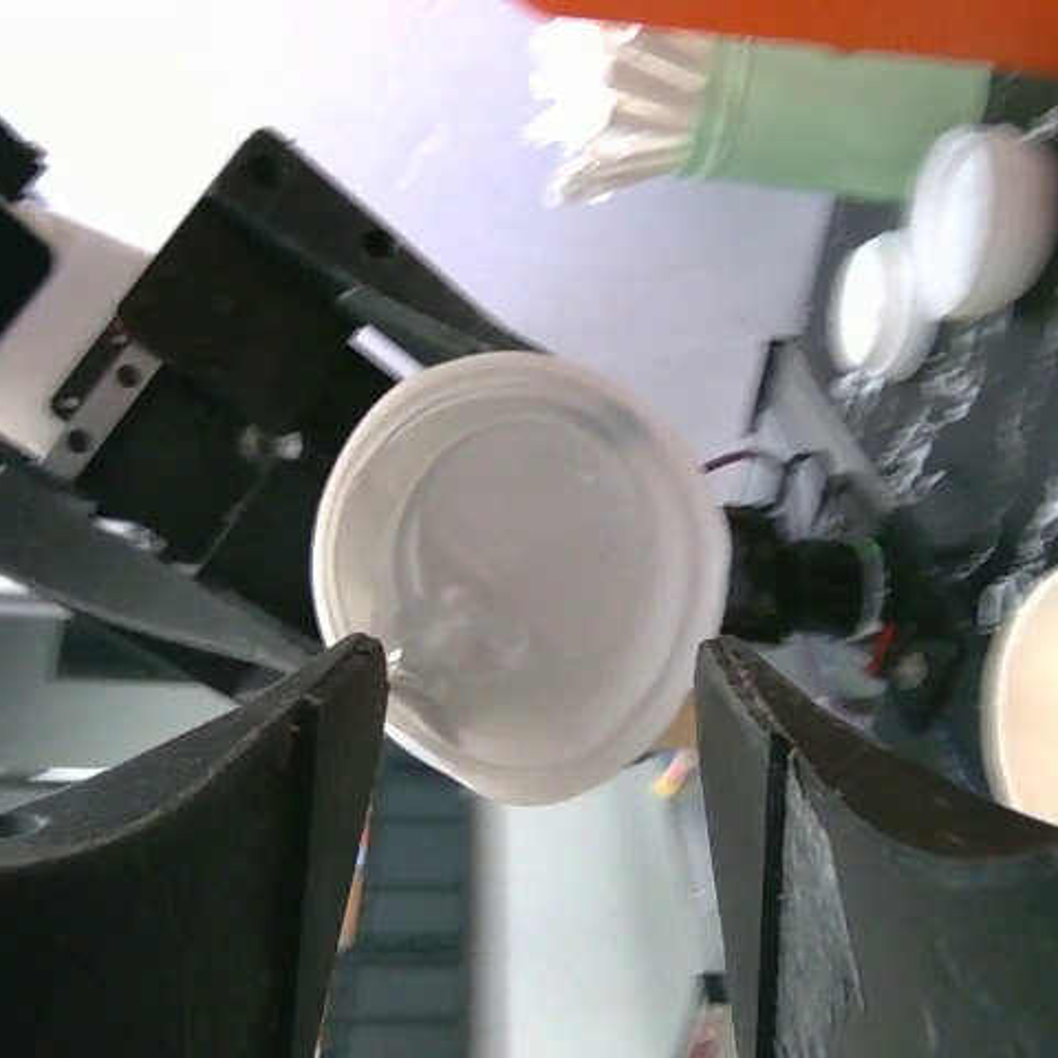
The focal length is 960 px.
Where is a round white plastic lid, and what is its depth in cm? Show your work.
Location: (521, 556)
Endpoints: (410, 750), (621, 393)
Apparent span = √((621 − 410)² + (750 − 393)²) = 415 px
Real span ≈ 8.2 cm
Distance from the camera = focal length × real span ÷ apparent span = 960 × 8.2 ÷ 415 = 19.0 cm
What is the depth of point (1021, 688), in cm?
27.3
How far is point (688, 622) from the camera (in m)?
0.209
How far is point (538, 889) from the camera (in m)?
2.626
